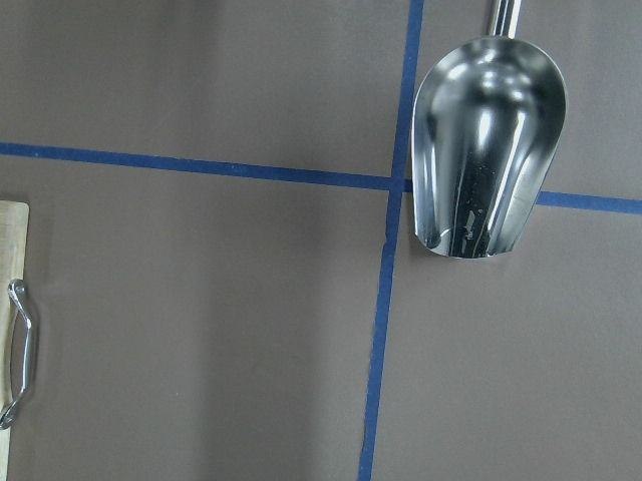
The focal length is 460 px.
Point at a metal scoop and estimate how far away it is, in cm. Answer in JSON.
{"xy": [489, 140], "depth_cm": 31.3}
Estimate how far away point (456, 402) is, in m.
0.348
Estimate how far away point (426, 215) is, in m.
0.329
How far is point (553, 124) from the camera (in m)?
0.303
